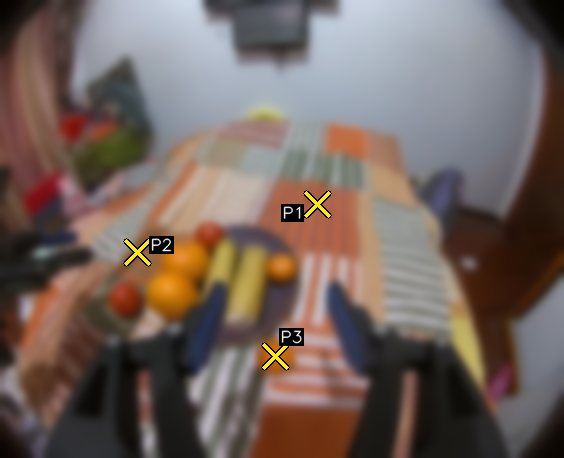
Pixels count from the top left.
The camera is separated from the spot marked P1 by 396 millimeters.
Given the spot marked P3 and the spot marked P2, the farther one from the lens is the spot marked P2.
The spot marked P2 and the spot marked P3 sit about 285 millimeters from each other.
